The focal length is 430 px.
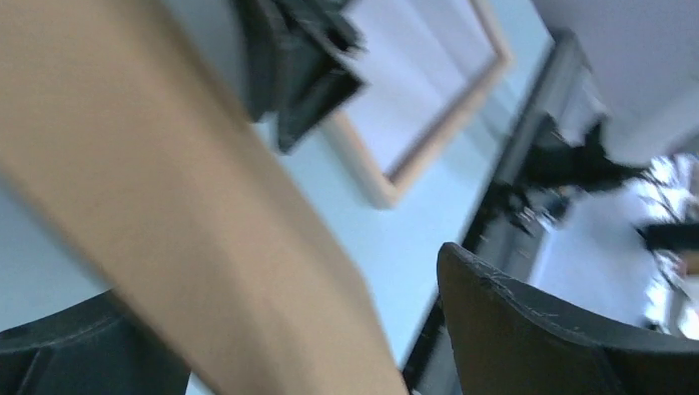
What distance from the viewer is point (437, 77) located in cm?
53.1

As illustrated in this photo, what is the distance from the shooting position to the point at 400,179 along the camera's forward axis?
456 mm

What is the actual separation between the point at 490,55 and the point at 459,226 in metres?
0.257

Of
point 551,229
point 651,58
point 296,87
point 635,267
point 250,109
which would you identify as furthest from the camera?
point 635,267

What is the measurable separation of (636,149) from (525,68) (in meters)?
0.237

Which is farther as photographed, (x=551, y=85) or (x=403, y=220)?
(x=551, y=85)

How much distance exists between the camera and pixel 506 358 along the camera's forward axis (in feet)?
0.307

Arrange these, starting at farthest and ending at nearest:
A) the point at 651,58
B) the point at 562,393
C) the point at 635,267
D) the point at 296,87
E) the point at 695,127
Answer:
the point at 635,267, the point at 651,58, the point at 695,127, the point at 296,87, the point at 562,393

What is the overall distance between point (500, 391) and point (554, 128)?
68.5 centimetres

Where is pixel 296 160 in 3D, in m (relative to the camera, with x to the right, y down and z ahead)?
(-0.049, -0.034, 0.397)

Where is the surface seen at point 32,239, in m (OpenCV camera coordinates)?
(-0.202, 0.027, 0.263)

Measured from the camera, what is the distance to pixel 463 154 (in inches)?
21.98

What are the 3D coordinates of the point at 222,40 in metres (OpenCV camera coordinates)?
(-0.109, -0.134, 0.362)

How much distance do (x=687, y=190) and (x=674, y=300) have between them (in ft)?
1.015

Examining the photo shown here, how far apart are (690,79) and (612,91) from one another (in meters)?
0.481

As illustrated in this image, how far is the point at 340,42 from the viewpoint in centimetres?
29.6

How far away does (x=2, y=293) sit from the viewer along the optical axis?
0.823ft

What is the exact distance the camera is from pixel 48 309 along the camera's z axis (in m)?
0.265

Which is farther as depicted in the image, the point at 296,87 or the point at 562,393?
the point at 296,87

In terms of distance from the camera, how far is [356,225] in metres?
0.434

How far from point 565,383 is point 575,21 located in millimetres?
864

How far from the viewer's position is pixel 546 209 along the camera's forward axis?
661mm

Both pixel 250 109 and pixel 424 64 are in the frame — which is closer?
pixel 250 109
